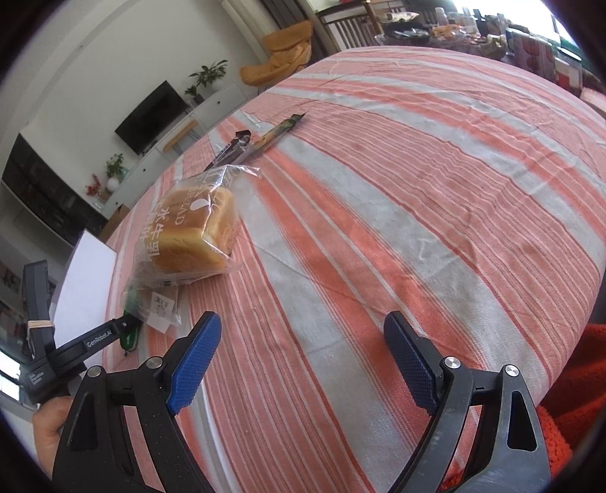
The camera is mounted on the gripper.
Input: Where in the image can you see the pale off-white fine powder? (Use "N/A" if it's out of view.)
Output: N/A
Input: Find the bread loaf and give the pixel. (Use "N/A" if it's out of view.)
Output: (x=193, y=231)
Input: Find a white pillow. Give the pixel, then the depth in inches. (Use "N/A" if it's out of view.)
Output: N/A
